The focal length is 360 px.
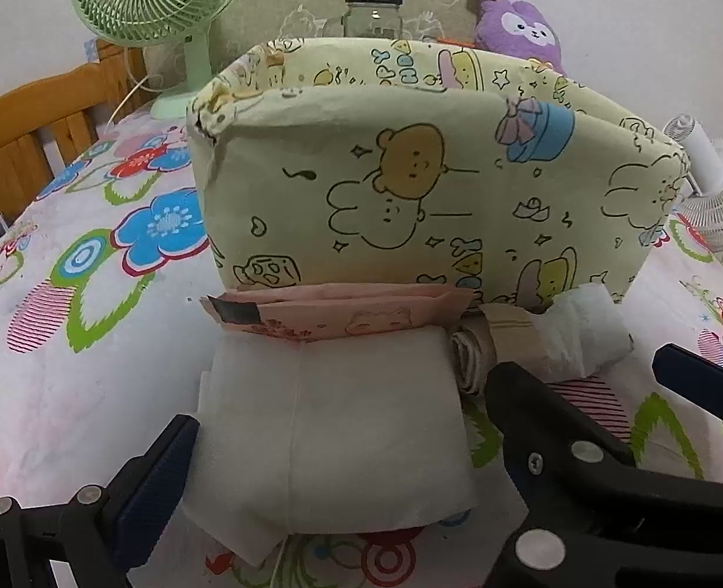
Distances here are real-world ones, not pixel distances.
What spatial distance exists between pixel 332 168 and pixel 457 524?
116mm

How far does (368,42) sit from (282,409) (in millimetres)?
212

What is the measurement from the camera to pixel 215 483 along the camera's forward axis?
8.7 centimetres

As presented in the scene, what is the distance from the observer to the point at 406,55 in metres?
0.195

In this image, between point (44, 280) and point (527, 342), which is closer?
point (527, 342)

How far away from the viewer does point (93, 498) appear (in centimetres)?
5.6

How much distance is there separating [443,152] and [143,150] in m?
0.344

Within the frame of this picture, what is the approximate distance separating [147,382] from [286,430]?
76mm

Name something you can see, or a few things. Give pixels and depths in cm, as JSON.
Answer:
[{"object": "cartoon-print box", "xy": [436, 186], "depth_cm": 10.2}, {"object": "white folded cloth", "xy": [330, 428], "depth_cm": 9.9}, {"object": "pink pack", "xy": [336, 313], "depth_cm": 12.1}, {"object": "floral bedsheet", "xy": [53, 351], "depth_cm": 13.6}]

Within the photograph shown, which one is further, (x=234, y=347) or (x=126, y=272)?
(x=126, y=272)

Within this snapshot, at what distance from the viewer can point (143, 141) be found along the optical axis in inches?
12.81

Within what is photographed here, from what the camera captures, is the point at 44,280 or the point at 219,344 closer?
the point at 219,344

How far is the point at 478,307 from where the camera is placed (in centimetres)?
13.0

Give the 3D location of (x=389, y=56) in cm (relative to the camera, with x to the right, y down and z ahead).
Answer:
(1.8, -15.1, 19.4)

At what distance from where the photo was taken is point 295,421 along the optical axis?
0.330 ft

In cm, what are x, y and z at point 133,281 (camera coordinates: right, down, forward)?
(-12.5, -0.8, 17.2)

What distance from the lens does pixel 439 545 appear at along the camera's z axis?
3.70 inches

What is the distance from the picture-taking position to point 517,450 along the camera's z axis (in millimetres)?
70
